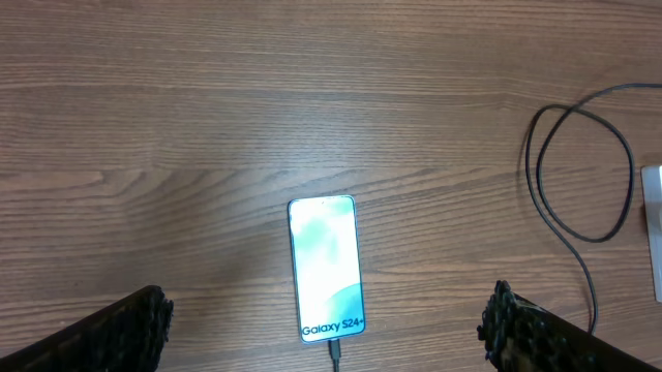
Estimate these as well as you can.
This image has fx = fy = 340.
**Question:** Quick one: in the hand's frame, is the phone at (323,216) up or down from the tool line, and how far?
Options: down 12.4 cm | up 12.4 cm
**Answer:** down 12.4 cm

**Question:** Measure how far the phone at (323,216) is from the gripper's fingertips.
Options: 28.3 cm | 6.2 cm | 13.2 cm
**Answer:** 28.3 cm

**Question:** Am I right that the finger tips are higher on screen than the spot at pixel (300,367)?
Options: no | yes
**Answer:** yes

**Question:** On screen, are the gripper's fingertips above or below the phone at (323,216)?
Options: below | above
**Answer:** below

